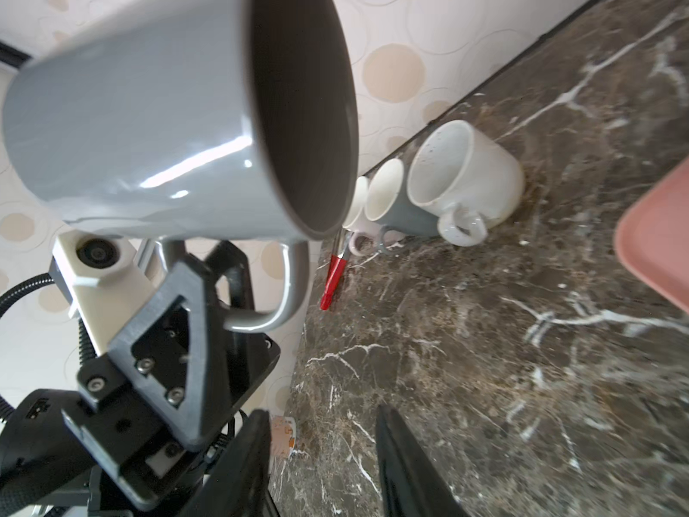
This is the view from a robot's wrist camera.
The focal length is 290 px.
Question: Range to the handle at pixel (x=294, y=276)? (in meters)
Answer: 0.105

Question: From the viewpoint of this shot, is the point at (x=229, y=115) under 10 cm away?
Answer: yes

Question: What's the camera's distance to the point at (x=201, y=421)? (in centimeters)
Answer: 12.7

